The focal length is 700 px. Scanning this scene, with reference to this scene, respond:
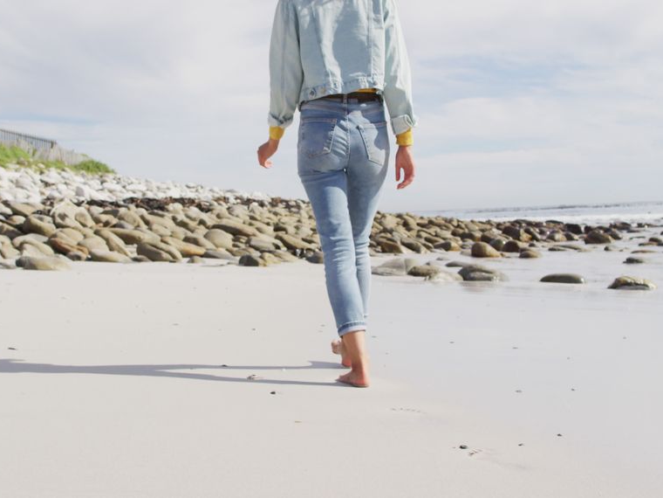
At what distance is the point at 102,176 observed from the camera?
2542cm

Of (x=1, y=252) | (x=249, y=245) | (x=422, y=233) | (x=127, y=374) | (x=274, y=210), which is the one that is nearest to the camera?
(x=127, y=374)

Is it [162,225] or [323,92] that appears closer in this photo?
[323,92]

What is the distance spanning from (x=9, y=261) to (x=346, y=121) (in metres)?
4.79

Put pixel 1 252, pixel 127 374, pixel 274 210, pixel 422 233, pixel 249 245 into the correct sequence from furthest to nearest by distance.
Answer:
1. pixel 274 210
2. pixel 422 233
3. pixel 249 245
4. pixel 1 252
5. pixel 127 374

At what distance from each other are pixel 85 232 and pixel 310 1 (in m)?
6.56

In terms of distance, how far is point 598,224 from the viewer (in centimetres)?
2843

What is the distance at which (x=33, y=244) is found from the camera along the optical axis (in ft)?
24.2

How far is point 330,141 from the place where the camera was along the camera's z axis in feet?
8.37

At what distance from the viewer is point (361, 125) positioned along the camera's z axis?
260 cm

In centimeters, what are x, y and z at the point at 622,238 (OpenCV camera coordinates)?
(704, -24, 1728)

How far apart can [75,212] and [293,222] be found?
5029 millimetres

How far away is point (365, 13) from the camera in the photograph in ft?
8.60

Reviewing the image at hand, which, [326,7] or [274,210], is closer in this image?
[326,7]

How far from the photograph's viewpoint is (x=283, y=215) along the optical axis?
1684cm

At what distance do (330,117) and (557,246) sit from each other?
11.5m

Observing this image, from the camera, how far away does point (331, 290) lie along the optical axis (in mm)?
2580

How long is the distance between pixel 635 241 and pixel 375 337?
14198mm

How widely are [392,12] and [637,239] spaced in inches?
621

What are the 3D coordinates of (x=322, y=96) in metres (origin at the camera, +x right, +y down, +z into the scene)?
(-0.03, -0.55, 2.56)

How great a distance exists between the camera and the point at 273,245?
960 centimetres

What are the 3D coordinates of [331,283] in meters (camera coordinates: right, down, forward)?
(0.00, 0.13, 2.59)

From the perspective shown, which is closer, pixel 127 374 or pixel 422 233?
pixel 127 374
